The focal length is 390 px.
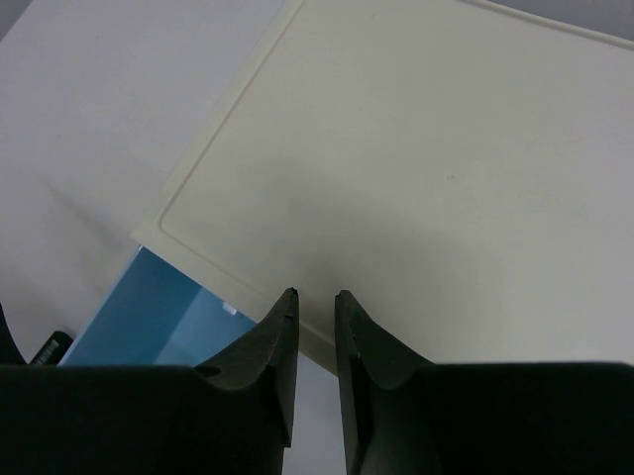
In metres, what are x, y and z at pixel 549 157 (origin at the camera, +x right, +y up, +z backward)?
(0.086, 0.032, -0.148)

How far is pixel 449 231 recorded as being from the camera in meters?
0.148

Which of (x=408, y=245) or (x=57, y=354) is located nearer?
(x=408, y=245)

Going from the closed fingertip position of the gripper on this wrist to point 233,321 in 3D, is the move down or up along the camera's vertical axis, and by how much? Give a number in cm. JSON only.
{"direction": "down", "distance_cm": 2.7}

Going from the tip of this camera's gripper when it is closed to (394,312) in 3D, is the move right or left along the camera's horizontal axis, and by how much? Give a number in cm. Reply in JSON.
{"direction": "right", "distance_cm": 2.9}

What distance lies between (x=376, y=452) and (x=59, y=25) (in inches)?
23.54

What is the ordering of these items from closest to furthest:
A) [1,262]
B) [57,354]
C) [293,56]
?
[293,56]
[57,354]
[1,262]

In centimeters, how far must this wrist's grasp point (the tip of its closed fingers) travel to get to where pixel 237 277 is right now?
3.6

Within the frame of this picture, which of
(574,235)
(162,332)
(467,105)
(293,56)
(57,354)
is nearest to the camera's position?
(574,235)

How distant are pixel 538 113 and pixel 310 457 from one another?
26.7 cm

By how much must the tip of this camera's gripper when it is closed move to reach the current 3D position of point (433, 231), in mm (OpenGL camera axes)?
(45, 26, 0)

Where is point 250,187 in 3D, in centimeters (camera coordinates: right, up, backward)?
(-3.3, 2.4, -17.2)

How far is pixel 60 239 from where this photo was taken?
15.14 inches

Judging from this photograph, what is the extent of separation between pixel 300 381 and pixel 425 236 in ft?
0.642

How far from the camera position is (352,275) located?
0.497 feet

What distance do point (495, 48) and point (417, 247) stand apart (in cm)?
9.4

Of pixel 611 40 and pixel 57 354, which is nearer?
pixel 611 40

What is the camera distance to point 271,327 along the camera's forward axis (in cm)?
10.4

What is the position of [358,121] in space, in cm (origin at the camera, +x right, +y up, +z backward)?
(1.5, 5.3, -16.9)

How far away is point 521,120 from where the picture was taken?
0.154 meters

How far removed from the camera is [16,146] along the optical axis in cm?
42.9

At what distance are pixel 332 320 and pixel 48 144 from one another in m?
0.429

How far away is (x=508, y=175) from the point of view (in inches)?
5.87

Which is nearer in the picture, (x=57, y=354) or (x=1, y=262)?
(x=57, y=354)

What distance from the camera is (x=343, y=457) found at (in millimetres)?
281

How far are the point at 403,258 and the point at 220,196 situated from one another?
0.085 m

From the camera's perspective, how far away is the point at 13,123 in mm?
440
